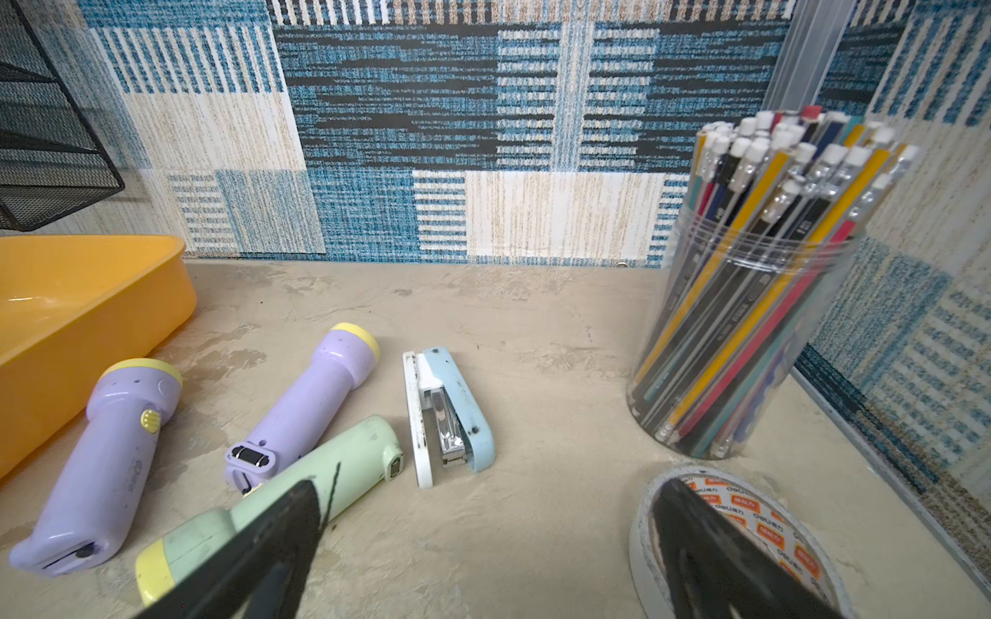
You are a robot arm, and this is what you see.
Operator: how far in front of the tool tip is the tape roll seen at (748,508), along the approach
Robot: ~6.9 cm
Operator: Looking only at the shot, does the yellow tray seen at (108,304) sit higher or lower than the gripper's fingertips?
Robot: higher
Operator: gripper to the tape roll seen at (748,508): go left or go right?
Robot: right
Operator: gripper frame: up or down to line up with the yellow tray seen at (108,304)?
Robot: down
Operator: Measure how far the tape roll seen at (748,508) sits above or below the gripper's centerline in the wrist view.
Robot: down: 9.8 cm
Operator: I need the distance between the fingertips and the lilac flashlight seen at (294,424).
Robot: ~18.7 cm
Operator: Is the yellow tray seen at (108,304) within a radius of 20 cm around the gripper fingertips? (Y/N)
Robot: N
